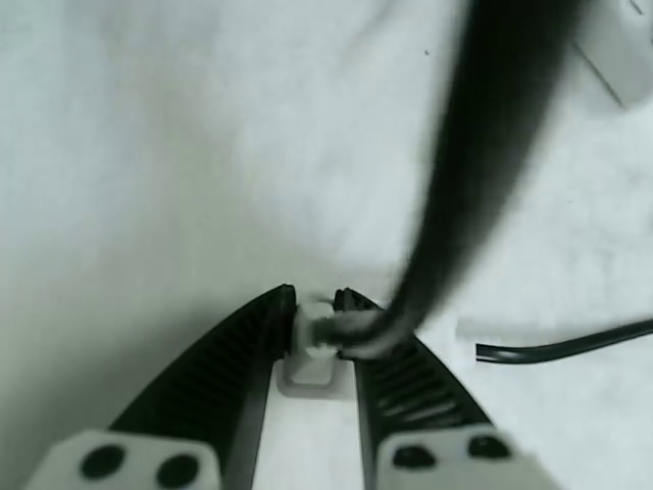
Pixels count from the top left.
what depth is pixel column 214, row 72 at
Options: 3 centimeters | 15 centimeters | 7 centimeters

15 centimeters

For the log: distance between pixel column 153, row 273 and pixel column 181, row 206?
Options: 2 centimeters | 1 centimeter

2 centimeters

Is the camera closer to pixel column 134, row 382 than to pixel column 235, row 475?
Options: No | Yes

No

